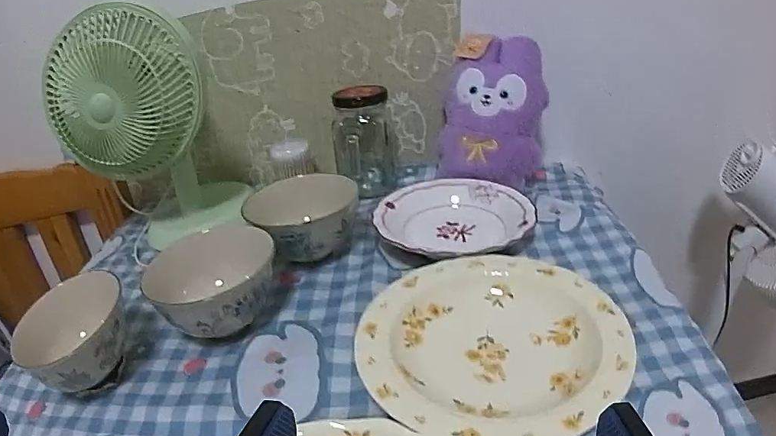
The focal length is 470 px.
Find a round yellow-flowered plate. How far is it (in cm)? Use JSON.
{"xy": [501, 354], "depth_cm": 36.2}
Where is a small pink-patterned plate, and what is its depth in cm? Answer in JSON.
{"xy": [455, 217], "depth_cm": 54.5}
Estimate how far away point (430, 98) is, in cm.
63.1
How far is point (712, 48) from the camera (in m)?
0.60
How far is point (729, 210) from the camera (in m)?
0.77
